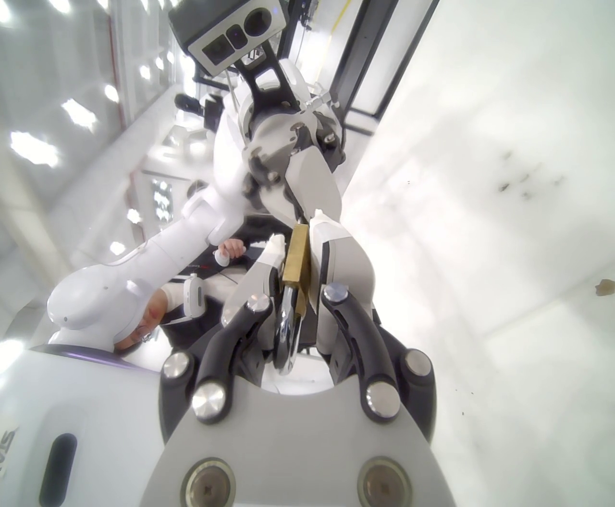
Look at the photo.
lens-to-point at [65, 253] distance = 332 centimeters
the point at [358, 196] distance from viewpoint = 50 centimeters
the point at [529, 61] to the point at [358, 196] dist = 33 centimeters
the point at [529, 61] depth value = 20 centimeters
measured distance the point at [519, 191] to the point at [65, 253] = 499 centimeters
the point at [519, 191] depth from viewpoint = 21 centimeters
farther from lens, the point at [500, 194] or the point at [534, 333] = the point at [500, 194]
